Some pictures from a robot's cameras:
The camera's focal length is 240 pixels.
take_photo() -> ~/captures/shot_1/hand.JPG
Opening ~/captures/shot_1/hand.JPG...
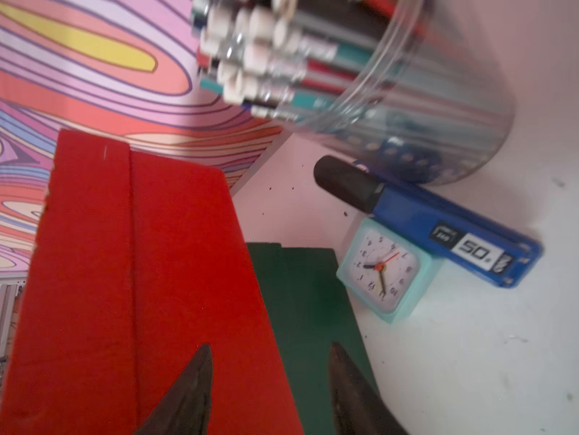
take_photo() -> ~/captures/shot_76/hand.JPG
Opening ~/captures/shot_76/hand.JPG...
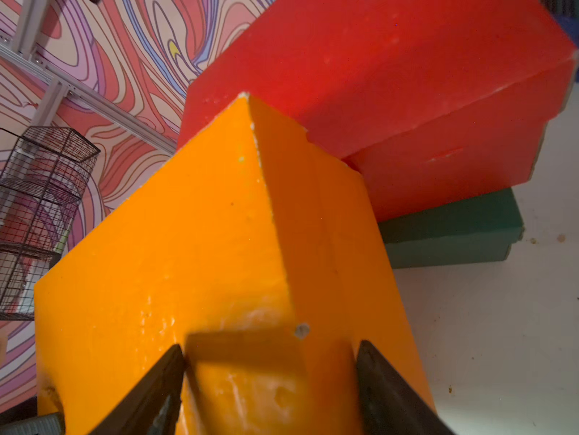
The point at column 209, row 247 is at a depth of 9.2 centimeters.
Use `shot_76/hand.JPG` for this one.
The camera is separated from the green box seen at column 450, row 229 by 23.2 centimeters.
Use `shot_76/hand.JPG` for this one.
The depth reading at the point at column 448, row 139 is 16.0 centimeters.
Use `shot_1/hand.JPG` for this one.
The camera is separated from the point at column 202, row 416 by 7.9 centimeters.
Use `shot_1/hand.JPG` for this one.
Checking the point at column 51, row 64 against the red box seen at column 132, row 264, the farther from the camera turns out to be the point at column 51, row 64.
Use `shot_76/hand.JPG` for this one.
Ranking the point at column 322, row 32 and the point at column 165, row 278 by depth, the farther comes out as the point at column 322, row 32.
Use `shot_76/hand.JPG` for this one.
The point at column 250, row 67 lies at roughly 29.9 centimeters from the camera.
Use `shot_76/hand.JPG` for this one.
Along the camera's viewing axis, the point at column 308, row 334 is 7.6 centimeters out.
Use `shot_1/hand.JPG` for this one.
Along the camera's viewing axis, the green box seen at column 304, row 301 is 20.6 centimeters out.
